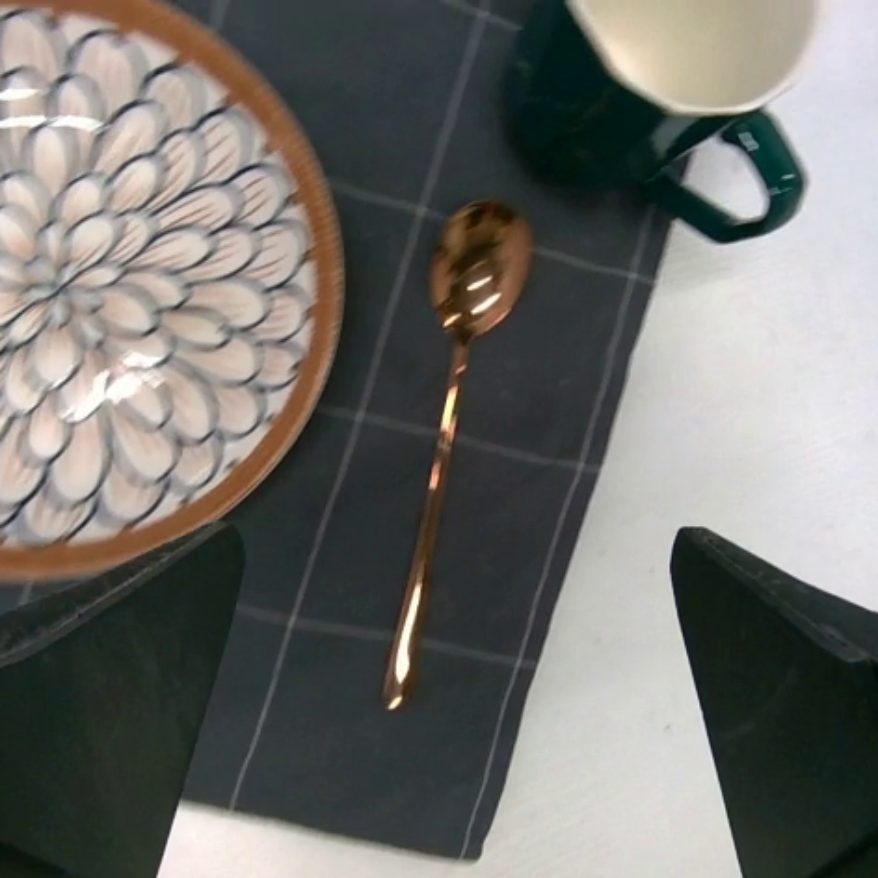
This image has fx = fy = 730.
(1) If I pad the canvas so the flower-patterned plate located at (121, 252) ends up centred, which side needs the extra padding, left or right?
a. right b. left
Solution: b.
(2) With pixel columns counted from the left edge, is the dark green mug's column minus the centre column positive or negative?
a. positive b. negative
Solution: a.
